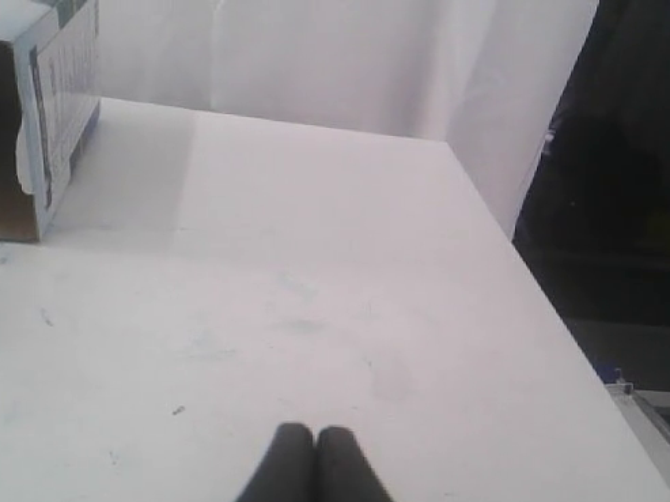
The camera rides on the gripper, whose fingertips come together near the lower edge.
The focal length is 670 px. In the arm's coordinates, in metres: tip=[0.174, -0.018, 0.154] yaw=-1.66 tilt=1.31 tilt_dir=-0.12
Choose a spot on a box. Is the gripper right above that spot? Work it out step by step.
Box: at (34, 95)
Where the gripper would land: below the image
Gap right in the image ~ -0.170 m
Gap up in the image ~ 0.349 m
Image right, in the arm's axes = (cos(yaw), sin(yaw)) = (cos(-1.66), sin(-1.66)) = (-0.089, -0.996)
Image up, in the arm's axes = (-sin(yaw), cos(yaw)) = (0.996, -0.089)
Move = gap right * image right + gap up * image up = -0.170 * (-0.089, -0.996) + 0.349 * (0.996, -0.089) = (0.363, 0.138) m
New position = tip + move = (0.174, -0.018) + (0.363, 0.138) = (0.537, 0.120) m
Length of the move = sqrt(0.363**2 + 0.138**2) = 0.388 m
Lined up (within 0.02 m)? 0.388 >= 0.02, so no
